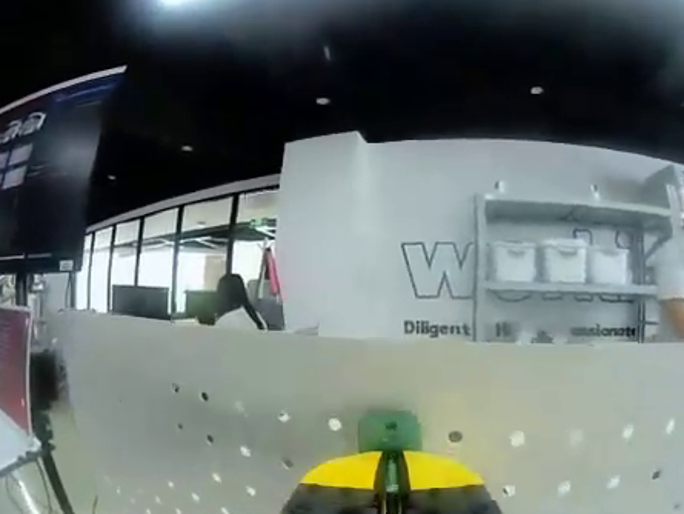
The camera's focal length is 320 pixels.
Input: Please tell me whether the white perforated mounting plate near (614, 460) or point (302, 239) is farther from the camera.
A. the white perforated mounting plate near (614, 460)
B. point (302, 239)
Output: B.
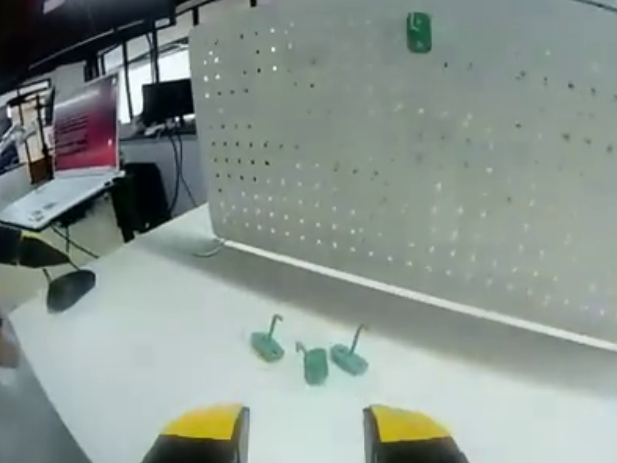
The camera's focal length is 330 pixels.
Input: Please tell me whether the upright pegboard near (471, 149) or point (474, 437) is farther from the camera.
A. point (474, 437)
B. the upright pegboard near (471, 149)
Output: B.
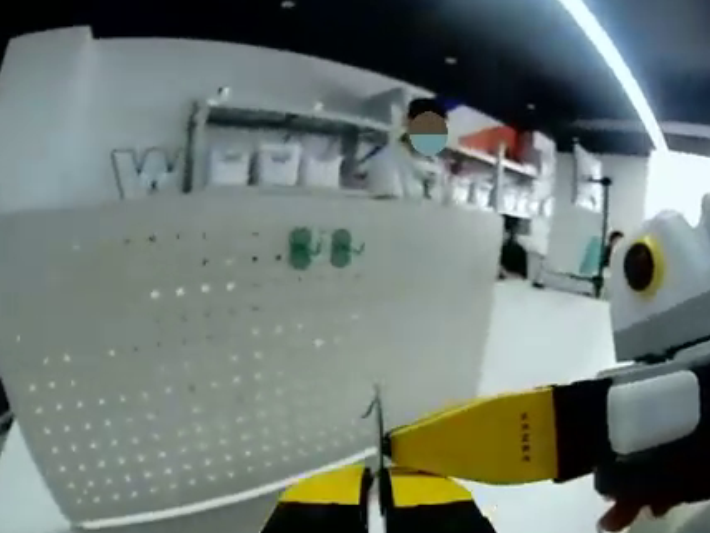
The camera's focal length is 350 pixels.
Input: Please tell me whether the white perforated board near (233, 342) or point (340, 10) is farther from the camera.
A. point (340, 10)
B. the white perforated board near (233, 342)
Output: A.
